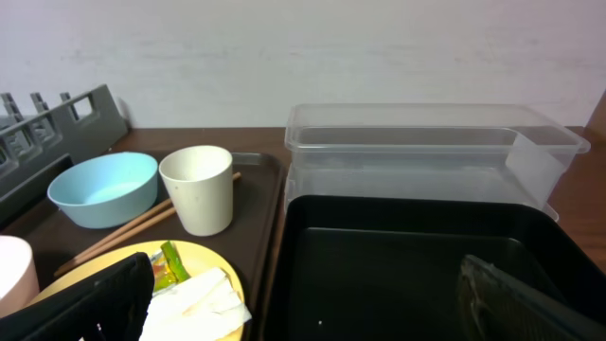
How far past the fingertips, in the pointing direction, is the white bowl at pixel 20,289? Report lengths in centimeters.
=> Roughly 10.8 cm ahead of the tips.
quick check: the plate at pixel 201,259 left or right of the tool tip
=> That's left.
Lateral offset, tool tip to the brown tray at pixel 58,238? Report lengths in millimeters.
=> 277 mm to the left to line up with the brown tray at pixel 58,238.
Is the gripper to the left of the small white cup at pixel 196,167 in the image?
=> No
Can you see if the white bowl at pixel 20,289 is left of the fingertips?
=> Yes
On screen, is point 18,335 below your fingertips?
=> Yes.
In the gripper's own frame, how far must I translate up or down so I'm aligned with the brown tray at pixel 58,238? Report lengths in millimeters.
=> The gripper's vertical error to the brown tray at pixel 58,238, expressed in its own frame, is 144 mm down.
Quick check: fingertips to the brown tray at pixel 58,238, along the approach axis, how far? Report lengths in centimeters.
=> About 20.8 cm, forward only.
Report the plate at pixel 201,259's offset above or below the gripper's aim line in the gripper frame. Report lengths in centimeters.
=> For the arm to point straight at the plate at pixel 201,259, its up/down shift in the tool frame is 14.0 cm down.
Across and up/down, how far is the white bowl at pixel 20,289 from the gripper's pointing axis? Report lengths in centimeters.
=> The sideways and vertical offset from the gripper's axis to the white bowl at pixel 20,289 is 22.4 cm to the left and 11.7 cm down.
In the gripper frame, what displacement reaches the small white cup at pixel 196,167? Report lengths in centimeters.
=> Using the gripper's own axes, the move from the fingertips to the small white cup at pixel 196,167 is 12.2 cm to the left, 7.5 cm down and 25.3 cm forward.
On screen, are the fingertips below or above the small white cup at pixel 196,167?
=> In the picture, the fingertips are below the small white cup at pixel 196,167.
